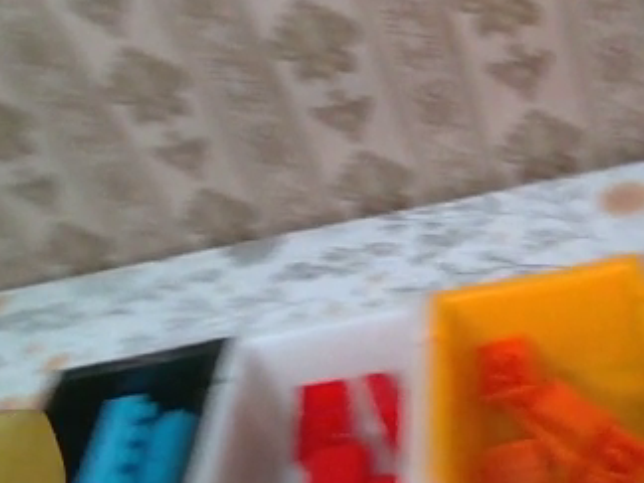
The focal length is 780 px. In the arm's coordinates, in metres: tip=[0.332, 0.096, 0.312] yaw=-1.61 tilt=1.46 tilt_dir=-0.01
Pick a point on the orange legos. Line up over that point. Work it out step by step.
Orange legos: pixel (581, 474)
Where the gripper would land: below the image
Gap right in the image ≈ -0.007 m
Gap up in the image ≈ 0.164 m
Image right, in the arm's axes = (cos(yaw), sin(yaw)) = (cos(-1.61), sin(-1.61)) = (-0.039, -0.999)
Image up, in the arm's axes = (-sin(yaw), cos(yaw)) = (0.999, -0.039)
Move = gap right · image right + gap up · image up = -0.007 · (-0.039, -0.999) + 0.164 · (0.999, -0.039) = (0.164, 0.001) m
New position = tip + move = (0.332, 0.096) + (0.164, 0.001) = (0.496, 0.097) m
Distance to move = √(0.164² + 0.001²) = 0.164 m
Lined up before moving (within 0.02 m)? 0.164 ≥ 0.02, so no
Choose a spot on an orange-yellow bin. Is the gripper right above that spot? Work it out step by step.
Orange-yellow bin: pixel (541, 287)
Where the gripper would land: below the image
Gap right in the image ≈ -0.006 m
Gap up in the image ≈ 0.259 m
Image right, in the arm's axes = (cos(yaw), sin(yaw)) = (cos(-1.61), sin(-1.61)) = (-0.039, -0.999)
Image up, in the arm's axes = (-sin(yaw), cos(yaw)) = (0.999, -0.039)
Move = gap right · image right + gap up · image up = -0.006 · (-0.039, -0.999) + 0.259 · (0.999, -0.039) = (0.259, -0.004) m
New position = tip + move = (0.332, 0.096) + (0.259, -0.004) = (0.591, 0.092) m
Distance to move = √(0.259² + (-0.004)²) = 0.259 m
Lined up (within 0.02 m)? 0.259 ≥ 0.02, so no
